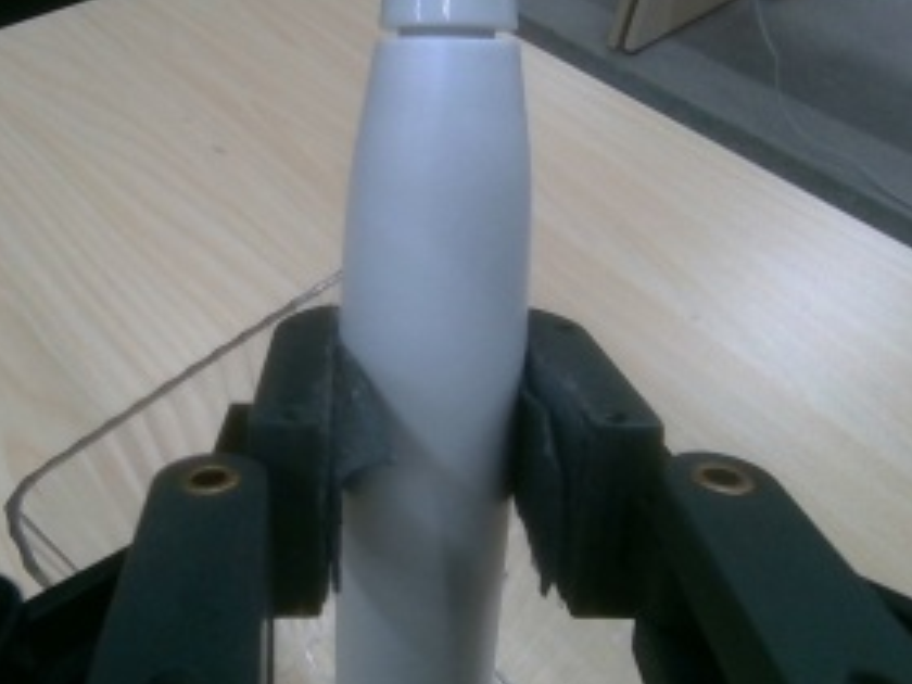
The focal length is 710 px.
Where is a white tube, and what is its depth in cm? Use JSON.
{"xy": [438, 236], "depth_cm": 8.3}
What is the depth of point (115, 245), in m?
0.317
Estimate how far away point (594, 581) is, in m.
0.077
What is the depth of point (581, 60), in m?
1.756
